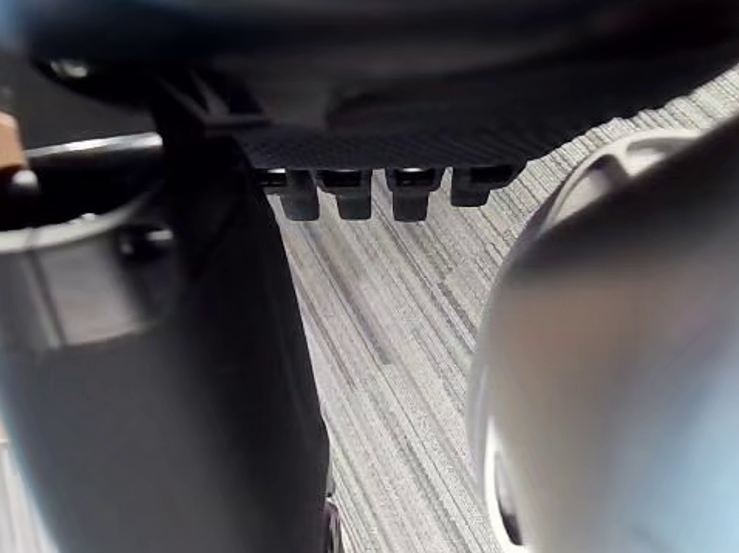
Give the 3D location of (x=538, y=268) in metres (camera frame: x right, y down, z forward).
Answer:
(0.031, -0.002, 0.085)

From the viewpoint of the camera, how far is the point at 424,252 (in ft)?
2.224

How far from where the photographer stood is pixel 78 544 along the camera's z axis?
0.159ft

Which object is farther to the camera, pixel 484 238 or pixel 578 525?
pixel 484 238

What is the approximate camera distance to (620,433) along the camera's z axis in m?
0.070

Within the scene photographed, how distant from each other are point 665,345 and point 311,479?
0.053m

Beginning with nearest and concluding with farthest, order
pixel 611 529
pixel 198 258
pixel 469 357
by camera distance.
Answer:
pixel 198 258 → pixel 611 529 → pixel 469 357

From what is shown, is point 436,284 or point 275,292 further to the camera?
point 436,284

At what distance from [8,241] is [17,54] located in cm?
1.9

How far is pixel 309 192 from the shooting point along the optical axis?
4.47 inches

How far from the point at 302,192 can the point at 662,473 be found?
8.8cm

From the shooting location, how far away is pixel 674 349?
0.215 feet

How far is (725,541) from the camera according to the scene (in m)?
0.082

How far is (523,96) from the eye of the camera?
0.186ft

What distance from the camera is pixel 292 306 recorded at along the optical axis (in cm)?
6.7

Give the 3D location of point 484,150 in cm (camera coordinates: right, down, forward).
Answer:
(1.8, -1.9, 7.2)

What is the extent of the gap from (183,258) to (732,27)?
0.202 ft

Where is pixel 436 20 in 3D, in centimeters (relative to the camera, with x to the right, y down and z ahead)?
(0.7, -2.5, 4.5)

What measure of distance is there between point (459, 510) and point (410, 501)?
0.232 feet

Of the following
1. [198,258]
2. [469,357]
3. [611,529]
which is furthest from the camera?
[469,357]

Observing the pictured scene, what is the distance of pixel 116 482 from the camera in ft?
0.150

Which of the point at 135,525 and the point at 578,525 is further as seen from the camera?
the point at 578,525
